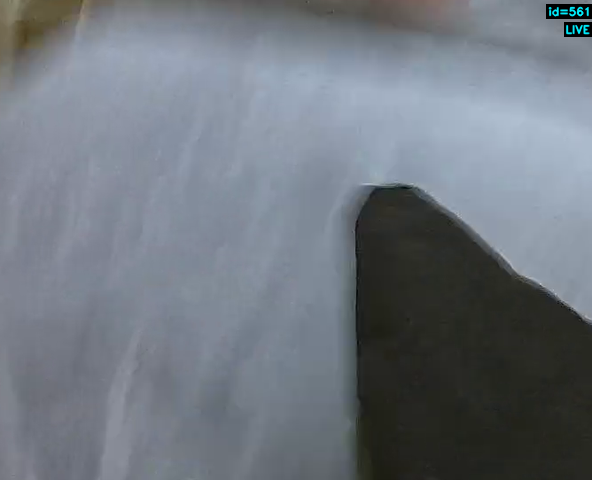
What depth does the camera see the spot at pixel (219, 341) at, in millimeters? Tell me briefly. Roughly 303 millimetres.
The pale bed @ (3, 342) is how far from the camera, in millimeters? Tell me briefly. Looks like 276 millimetres.
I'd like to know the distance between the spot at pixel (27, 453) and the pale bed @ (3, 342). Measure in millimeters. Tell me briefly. 81 millimetres or so.
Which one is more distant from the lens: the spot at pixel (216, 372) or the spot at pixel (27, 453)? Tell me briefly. It's the spot at pixel (216, 372).
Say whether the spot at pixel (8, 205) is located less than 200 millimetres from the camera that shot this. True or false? False.
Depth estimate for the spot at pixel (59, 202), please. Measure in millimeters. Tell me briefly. Approximately 406 millimetres.
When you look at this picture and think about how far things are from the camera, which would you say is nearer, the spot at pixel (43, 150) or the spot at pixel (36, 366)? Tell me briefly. The spot at pixel (36, 366) is nearer the lens.
